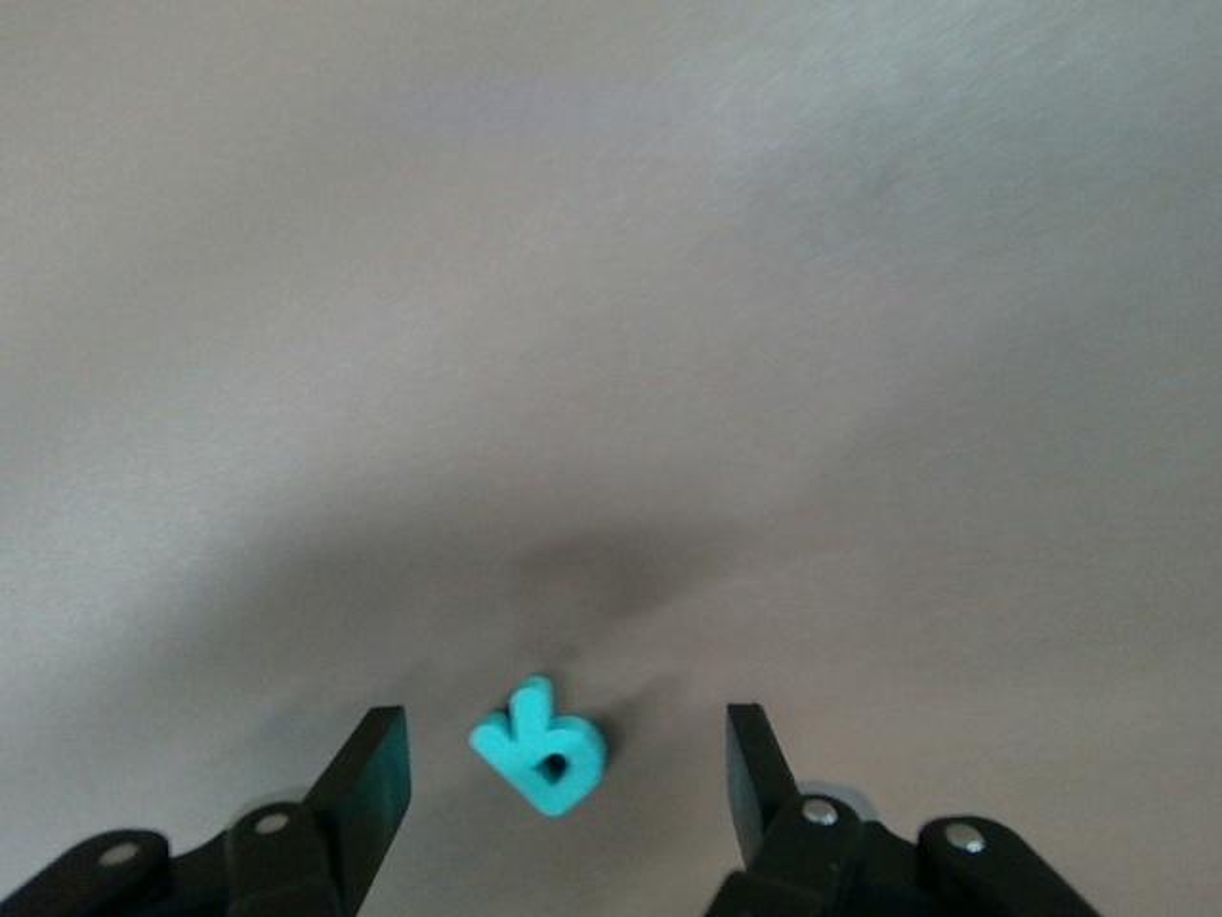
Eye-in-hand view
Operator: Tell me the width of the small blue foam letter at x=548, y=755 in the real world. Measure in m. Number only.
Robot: 0.032
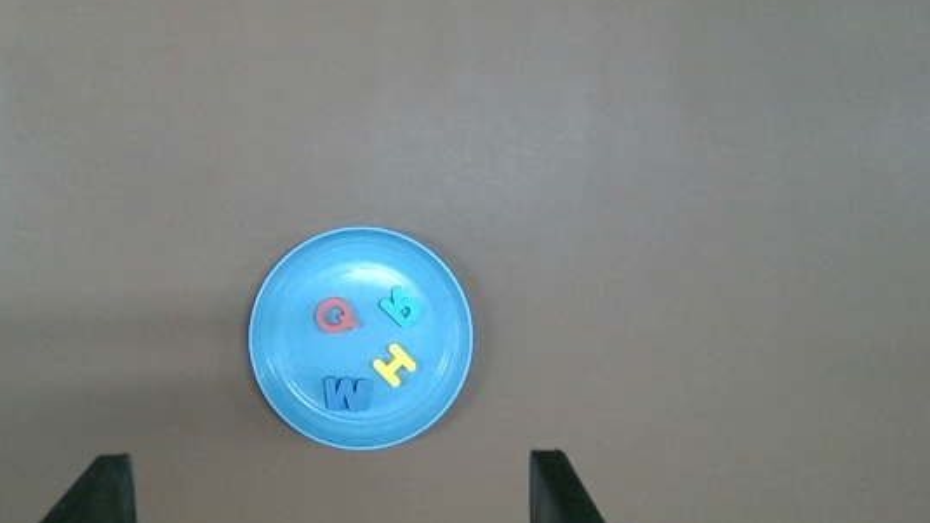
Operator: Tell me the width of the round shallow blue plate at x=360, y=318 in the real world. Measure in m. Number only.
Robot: 0.197
